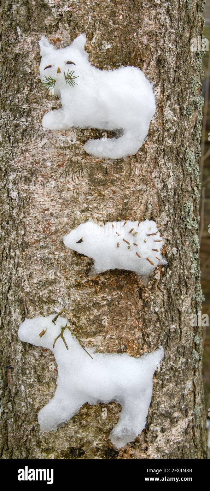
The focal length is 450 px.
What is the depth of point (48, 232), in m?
0.793
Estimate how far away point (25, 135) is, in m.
0.795
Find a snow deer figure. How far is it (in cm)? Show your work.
Position in the image: (93, 378)
Opposite edges: (18, 330), (146, 414)
Size in pixels = sqrt((146 - 18)^2 + (414 - 330)^2) = 153 px
True size: about 27.0 cm
Distance = focal length * true size / size in pixels = 450 * 27.0 / 153 = 79.4 cm
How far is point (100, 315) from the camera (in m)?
0.796
